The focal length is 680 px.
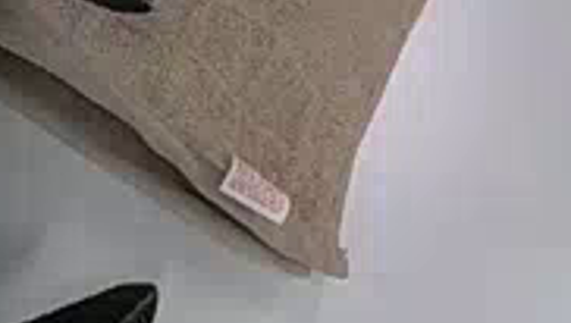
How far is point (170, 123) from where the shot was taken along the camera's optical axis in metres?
0.23

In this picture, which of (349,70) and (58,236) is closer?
(58,236)

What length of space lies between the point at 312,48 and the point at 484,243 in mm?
150

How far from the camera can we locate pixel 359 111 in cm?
30.0

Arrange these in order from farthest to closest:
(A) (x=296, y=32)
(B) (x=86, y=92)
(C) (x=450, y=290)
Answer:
(C) (x=450, y=290) → (A) (x=296, y=32) → (B) (x=86, y=92)

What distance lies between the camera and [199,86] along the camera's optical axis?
24.8cm

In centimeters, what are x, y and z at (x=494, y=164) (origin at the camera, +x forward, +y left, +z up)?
(37.6, -11.9, -0.2)

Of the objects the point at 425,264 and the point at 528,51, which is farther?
the point at 528,51

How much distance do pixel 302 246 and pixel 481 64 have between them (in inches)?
7.21

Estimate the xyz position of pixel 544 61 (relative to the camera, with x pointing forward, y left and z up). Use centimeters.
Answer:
(43.5, -17.4, 6.8)

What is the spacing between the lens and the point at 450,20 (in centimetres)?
36.7

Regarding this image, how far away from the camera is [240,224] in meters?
0.26

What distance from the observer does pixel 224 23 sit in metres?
0.26

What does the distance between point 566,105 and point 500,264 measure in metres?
0.15

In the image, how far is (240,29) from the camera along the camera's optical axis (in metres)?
0.26

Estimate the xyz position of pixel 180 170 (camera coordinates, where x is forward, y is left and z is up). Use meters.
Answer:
(0.227, 0.032, -0.003)

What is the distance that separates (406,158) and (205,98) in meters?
0.12

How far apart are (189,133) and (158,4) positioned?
1.80 inches

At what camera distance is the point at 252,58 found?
0.27 m

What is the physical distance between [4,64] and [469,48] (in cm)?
24.8

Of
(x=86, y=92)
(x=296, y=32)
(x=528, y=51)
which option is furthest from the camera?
(x=528, y=51)

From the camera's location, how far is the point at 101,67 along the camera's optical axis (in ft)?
0.72

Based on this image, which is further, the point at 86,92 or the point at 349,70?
the point at 349,70
